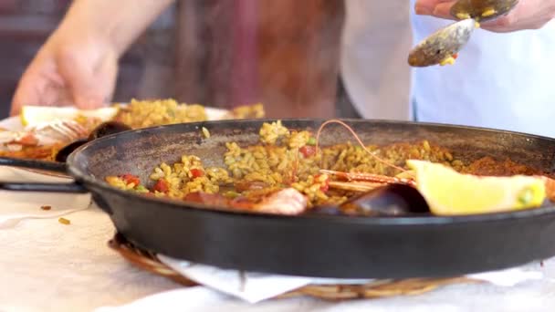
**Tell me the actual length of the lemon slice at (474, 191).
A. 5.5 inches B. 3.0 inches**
B. 3.0 inches

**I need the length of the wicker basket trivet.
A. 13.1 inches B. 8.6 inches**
B. 8.6 inches

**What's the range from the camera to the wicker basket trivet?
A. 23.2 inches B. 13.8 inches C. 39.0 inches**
A. 23.2 inches

